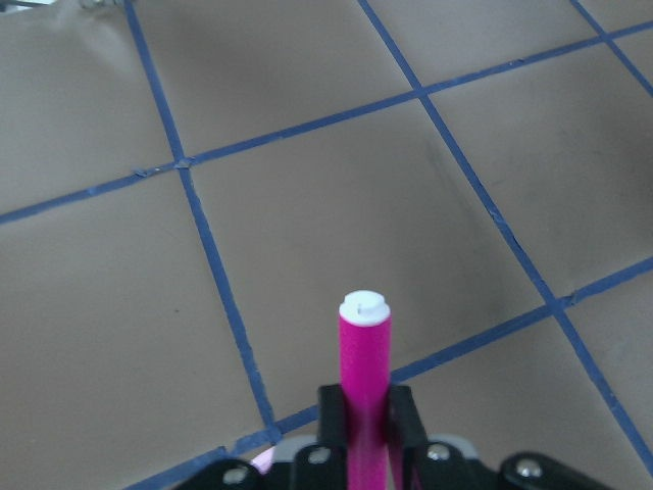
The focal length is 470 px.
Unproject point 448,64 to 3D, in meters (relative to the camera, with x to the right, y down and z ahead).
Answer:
(0.124, -0.186, 0.491)

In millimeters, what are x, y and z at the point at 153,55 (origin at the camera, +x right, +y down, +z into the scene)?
(-174, -188, 471)

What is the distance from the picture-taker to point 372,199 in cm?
41.9

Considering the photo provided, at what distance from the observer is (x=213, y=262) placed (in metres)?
0.386

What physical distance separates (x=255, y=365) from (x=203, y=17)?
1.196ft

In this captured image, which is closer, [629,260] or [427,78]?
[629,260]

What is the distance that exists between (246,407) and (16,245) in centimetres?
22.9

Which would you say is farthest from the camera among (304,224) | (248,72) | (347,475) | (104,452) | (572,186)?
(248,72)

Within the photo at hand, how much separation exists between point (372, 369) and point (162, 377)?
258 mm

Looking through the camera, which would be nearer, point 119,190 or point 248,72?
point 119,190

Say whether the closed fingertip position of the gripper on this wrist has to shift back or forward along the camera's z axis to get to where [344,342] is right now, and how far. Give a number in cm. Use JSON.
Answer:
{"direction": "back", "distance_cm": 2.3}

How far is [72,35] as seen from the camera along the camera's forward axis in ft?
1.559

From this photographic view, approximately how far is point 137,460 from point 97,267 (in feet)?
0.493

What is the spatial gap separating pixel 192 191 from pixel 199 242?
50mm

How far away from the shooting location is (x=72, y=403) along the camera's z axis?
13.26 inches

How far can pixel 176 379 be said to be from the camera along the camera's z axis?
1.142ft

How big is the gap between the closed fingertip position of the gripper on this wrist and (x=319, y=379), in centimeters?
19.9

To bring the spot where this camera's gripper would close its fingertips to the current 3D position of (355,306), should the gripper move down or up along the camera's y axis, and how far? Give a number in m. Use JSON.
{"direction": "up", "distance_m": 0.040}

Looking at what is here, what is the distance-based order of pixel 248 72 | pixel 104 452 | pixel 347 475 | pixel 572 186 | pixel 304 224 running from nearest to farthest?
pixel 347 475
pixel 104 452
pixel 304 224
pixel 572 186
pixel 248 72

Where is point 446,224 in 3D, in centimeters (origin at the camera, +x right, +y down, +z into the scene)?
(10.3, -1.8, 41.4)

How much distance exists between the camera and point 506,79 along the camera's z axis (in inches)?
19.22

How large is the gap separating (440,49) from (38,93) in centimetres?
39.9

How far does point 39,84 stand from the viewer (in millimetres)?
448

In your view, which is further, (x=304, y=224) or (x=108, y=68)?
(x=108, y=68)

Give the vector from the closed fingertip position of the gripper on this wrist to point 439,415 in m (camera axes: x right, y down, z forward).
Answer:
(0.069, 0.068, 0.188)

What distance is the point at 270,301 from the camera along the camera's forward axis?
0.376m

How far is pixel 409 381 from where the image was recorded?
14.07 inches
